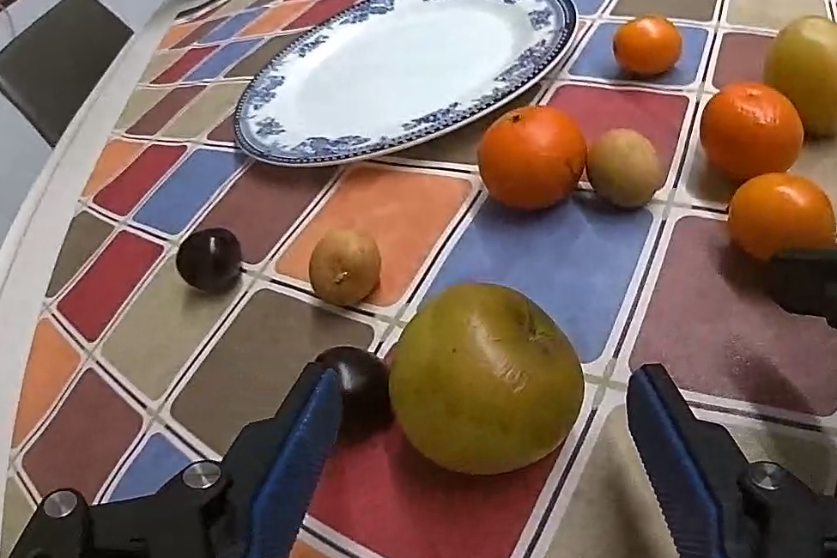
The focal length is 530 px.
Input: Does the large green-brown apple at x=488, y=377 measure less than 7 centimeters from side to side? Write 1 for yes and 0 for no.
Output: 1
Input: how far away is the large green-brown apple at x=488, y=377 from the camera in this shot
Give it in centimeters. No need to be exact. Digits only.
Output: 11
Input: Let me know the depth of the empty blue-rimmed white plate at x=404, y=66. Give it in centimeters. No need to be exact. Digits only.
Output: 31
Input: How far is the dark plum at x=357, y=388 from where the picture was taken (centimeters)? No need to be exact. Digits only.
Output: 15
